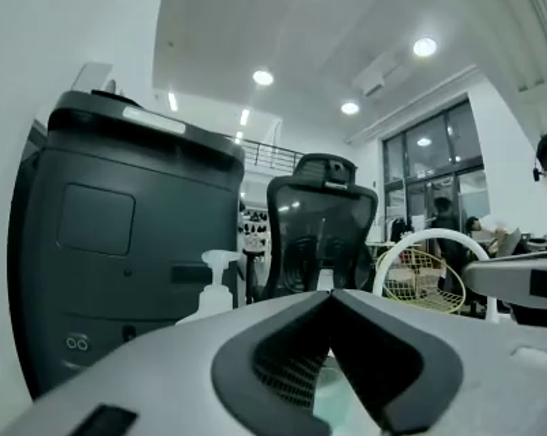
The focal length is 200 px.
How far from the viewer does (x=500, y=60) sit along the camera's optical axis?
0.772 meters

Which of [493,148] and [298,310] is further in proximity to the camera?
[493,148]

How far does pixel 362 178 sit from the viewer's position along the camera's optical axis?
6.335m

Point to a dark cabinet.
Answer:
(121,231)

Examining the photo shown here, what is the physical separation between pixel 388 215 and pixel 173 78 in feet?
24.797

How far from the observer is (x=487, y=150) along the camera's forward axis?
249.4 cm

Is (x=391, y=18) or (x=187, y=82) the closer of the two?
(x=391, y=18)

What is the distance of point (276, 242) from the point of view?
858 millimetres

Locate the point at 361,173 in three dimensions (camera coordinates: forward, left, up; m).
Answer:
(6.386, -2.937, 1.506)

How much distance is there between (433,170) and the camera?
4151mm

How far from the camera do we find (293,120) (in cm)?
607.5

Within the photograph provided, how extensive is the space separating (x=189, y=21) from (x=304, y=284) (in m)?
5.533

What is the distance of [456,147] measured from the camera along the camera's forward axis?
3.475 meters

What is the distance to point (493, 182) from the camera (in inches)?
95.97

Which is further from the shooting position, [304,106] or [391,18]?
[304,106]

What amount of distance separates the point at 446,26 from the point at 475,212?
4094 mm

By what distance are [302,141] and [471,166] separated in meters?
4.842

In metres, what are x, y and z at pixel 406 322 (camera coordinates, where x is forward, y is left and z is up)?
(0.061, -0.045, -0.040)
